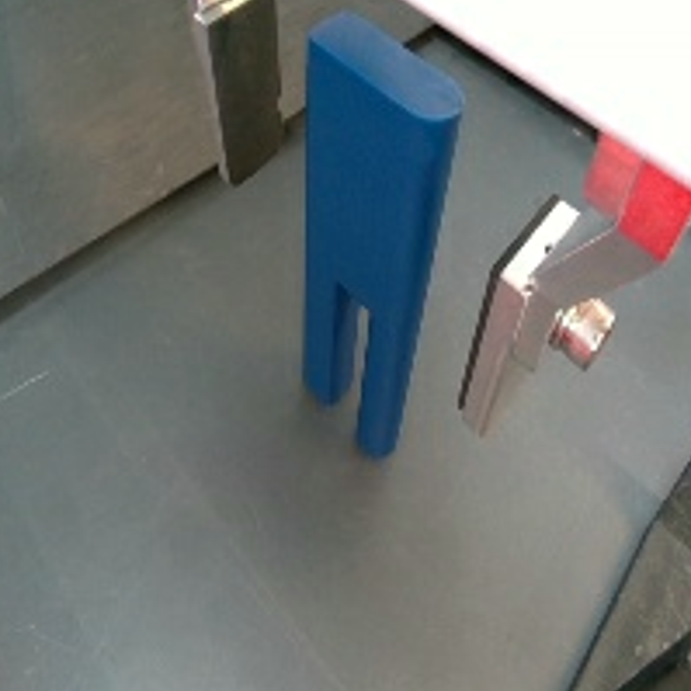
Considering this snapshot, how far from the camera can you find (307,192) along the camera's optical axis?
5.94 inches

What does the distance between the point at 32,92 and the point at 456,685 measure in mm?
218

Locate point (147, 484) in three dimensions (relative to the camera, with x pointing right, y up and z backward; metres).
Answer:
(-0.066, -0.035, -0.176)

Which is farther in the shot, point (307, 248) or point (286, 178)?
point (286, 178)

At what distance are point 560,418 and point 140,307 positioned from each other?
166 millimetres

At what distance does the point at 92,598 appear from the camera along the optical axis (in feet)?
0.513

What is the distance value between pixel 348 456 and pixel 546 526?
0.224 ft

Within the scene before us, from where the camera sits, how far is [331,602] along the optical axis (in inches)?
6.38

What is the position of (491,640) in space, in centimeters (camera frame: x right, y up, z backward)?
(4.3, -6.6, -16.0)

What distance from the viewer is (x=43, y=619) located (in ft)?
0.499

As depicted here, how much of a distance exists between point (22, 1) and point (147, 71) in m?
0.048

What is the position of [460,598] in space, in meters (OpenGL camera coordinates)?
(0.035, -0.058, -0.166)

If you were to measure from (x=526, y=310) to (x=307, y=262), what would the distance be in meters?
0.075

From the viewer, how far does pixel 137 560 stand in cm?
16.3

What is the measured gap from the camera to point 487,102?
0.310 m

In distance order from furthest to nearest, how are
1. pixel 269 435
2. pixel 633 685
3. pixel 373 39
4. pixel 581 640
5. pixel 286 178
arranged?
pixel 286 178, pixel 269 435, pixel 581 640, pixel 373 39, pixel 633 685

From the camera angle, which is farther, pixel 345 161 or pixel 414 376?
pixel 414 376

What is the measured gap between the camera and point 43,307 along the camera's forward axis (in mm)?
210

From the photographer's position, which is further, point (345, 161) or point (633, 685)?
point (345, 161)

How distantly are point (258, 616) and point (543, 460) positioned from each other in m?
0.106

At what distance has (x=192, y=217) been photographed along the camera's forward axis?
0.796ft

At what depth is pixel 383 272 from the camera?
0.466 feet

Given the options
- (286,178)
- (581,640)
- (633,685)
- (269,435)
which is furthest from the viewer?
(286,178)
